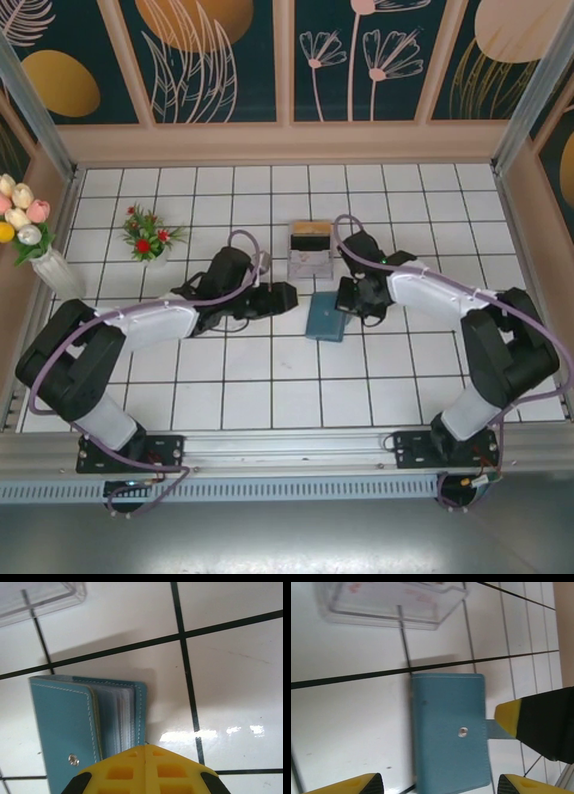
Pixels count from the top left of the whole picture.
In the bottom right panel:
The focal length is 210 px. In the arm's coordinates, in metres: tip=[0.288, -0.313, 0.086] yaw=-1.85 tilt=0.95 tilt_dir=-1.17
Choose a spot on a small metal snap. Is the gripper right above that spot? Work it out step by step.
Small metal snap: pixel (463, 732)
Where the gripper would land: (360, 762)
Gap right in the image ≈ 0.079 m
Gap up in the image ≈ 0.019 m
Image right, in the arm's axes = (cos(yaw), sin(yaw)) = (cos(-1.85), sin(-1.85)) = (-0.276, -0.961)
Image up, in the arm's axes = (-sin(yaw), cos(yaw)) = (0.961, -0.276)
Move = gap right × image right + gap up × image up = 0.079 × (-0.276, -0.961) + 0.019 × (0.961, -0.276) = (-0.004, -0.081) m
Target = tip + move = (0.288, -0.313) + (-0.004, -0.081) = (0.284, -0.394) m
Length of the move = √((-0.004)² + (-0.081)²) = 0.081 m
Lined up (within 0.02 m)? 0.081 ≥ 0.02, so no
